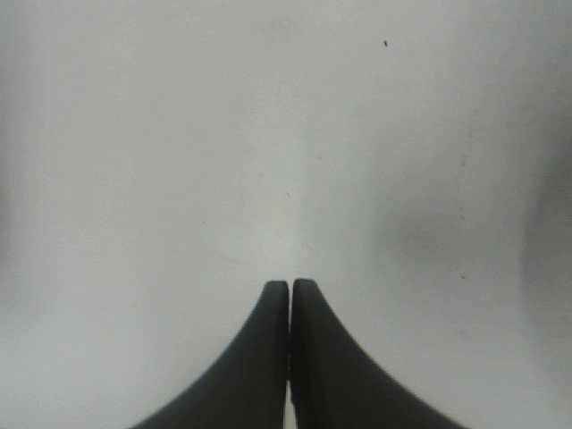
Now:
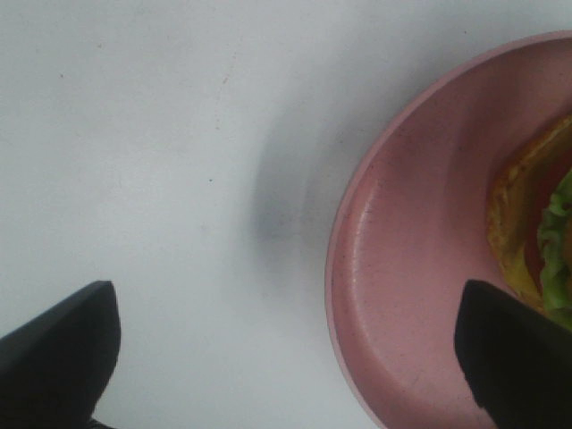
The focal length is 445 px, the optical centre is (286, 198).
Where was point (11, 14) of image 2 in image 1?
[236, 146]
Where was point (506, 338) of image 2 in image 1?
on the gripper
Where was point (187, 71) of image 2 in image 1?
[420, 162]
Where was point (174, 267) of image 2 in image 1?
[442, 385]
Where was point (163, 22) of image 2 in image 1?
[385, 117]
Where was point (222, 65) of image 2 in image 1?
[460, 146]
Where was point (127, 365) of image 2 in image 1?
out of view
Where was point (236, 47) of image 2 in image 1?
[474, 123]
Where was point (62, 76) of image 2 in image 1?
[291, 195]
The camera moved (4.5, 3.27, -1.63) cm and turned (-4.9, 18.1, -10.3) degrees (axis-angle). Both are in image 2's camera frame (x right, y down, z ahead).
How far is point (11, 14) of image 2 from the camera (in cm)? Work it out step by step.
Same point in image 1: (236, 146)
Lens distortion: small
Without the rotation = (236, 146) rotated by (4.9, -18.1, 10.3) degrees = (97, 78)
Shift in x = 97 - 11 = 86 px
Pixels from centre = 97 - 286 = -189 px
Depth = (focal length * move right - pixels from centre * move ahead) / shift = (445 * 4.5 - (-189) * (-1.63)) / 86 = (2002.5 - 308.07) / 86 = 1694.43 / 86 = 19.7 cm
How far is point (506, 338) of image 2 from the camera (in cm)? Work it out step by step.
Same point in image 1: it moves with the camera, so can't triangulate
Depth by eye ≈ 9.6 cm
